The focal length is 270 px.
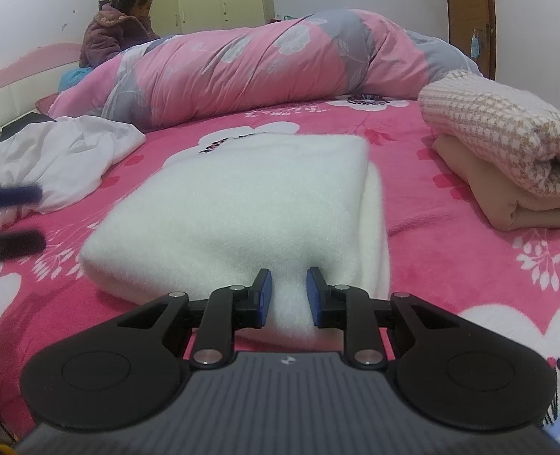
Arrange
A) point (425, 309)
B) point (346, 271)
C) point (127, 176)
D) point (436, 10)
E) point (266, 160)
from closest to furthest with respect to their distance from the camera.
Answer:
point (425, 309) → point (346, 271) → point (266, 160) → point (127, 176) → point (436, 10)

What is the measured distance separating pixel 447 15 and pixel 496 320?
2.803 m

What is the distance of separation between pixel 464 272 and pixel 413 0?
2.677 m

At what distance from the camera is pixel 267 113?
0.629 m

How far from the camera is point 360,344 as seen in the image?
6.2cm

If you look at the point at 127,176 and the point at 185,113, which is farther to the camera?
the point at 185,113

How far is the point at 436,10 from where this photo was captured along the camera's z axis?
1.555 m

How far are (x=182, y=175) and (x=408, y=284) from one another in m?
0.197

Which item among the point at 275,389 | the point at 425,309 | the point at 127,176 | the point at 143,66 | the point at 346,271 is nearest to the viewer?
the point at 275,389

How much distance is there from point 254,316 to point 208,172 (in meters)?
0.153

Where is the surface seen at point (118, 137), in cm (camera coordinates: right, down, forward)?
(-39.5, -21.4, 55.7)

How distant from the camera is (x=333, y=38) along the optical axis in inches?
22.54

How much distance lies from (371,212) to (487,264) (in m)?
0.121

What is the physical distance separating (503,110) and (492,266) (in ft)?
0.477

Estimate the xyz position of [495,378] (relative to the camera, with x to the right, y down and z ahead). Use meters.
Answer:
(0.048, 0.035, 0.040)

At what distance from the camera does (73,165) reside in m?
0.429

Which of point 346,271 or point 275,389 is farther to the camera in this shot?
point 346,271

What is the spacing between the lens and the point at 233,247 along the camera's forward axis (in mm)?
153

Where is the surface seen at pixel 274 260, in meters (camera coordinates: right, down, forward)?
(-0.003, 0.018, 0.150)

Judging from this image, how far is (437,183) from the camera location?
12.02 inches

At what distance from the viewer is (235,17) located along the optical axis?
1660mm

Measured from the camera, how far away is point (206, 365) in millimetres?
56
